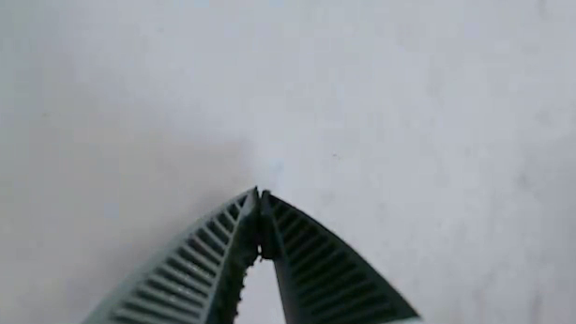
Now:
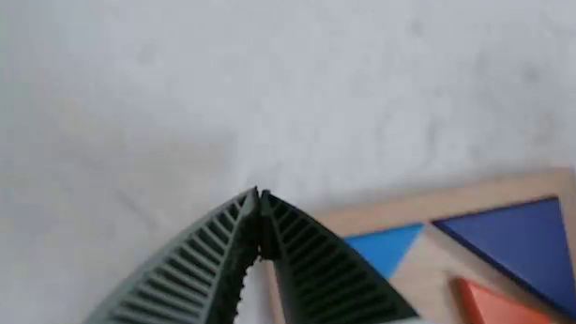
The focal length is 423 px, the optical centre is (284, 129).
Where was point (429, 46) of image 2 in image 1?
[538, 208]
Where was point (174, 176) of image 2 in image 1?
[255, 317]
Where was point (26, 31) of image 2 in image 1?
[123, 135]
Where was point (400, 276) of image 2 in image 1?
out of view
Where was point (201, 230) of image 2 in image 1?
on the gripper
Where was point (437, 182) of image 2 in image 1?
out of view
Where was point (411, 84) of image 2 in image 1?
[517, 248]
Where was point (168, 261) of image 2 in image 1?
on the gripper
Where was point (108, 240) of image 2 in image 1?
out of view
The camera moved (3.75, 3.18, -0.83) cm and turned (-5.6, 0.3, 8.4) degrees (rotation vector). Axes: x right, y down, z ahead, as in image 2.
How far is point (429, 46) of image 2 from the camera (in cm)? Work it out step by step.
Same point in image 1: (538, 208)
Lens distortion: small
Corrected for the turn = (538, 208) rotated by (5.6, -0.3, -8.4) degrees = (538, 129)
Disparity in x = 538 - 429 = 109 px
Pixels from centre = 538 - 284 = 254 px
Depth = (focal length × move right - pixels from centre × move ahead) / disparity = (423 × 3.75 - 254 × (-0.83)) / 109 = (1586.25 - (-210.82)) / 109 = 1797.07 / 109 = 16.5 cm
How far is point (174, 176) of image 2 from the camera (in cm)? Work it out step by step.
Same point in image 1: (255, 317)
Lens distortion: small
Corrected for the turn = (255, 317) rotated by (5.6, -0.3, -8.4) degrees = (278, 272)
Disparity in x = 278 - 174 = 104 px
Pixels from centre = 278 - 284 = -6 px
Depth = (focal length × move right - pixels from centre × move ahead) / disparity = (423 × 3.75 - (-6) × (-0.83)) / 104 = (1586.25 - 4.98) / 104 = 1581.27 / 104 = 15.2 cm
